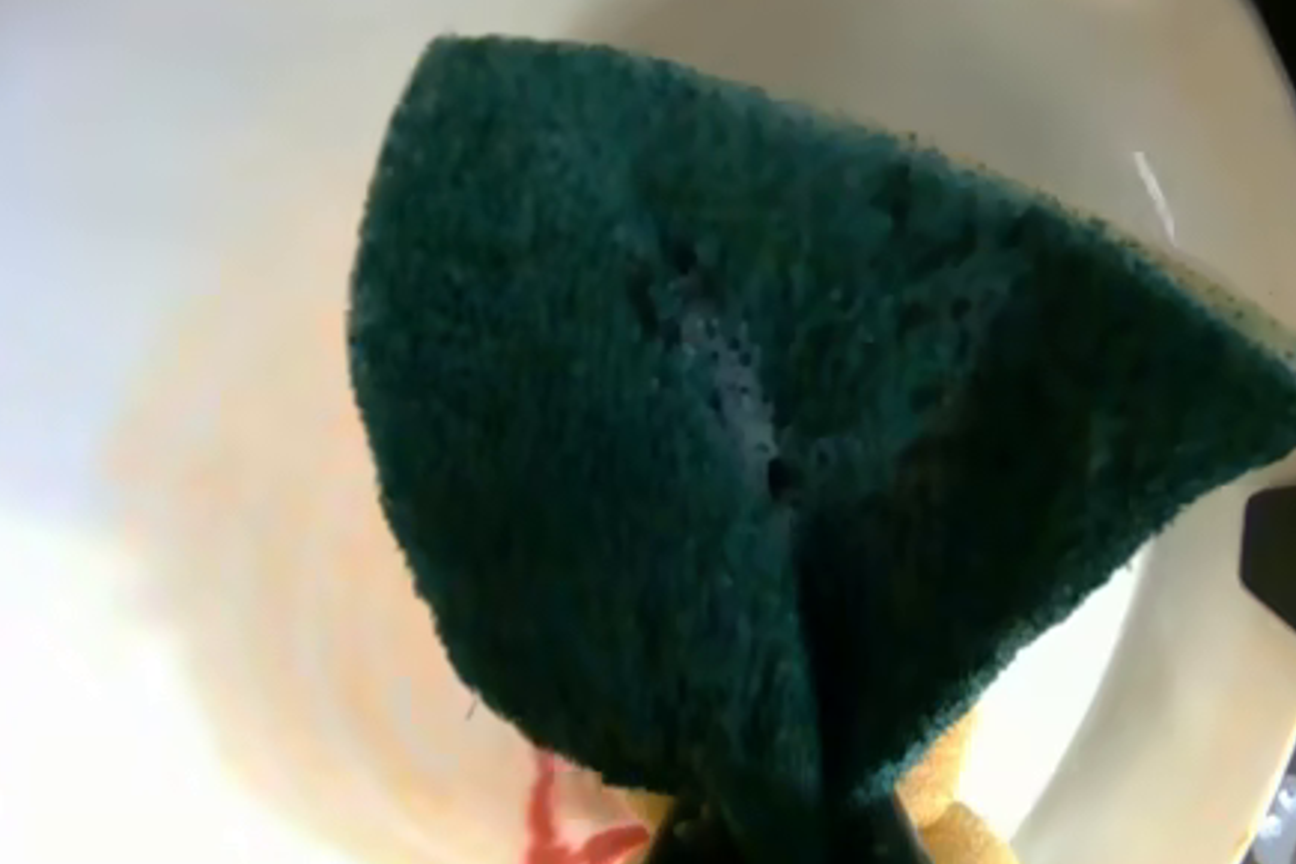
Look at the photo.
the green sponge at <796, 400> width, estimated ... 6.7 centimeters
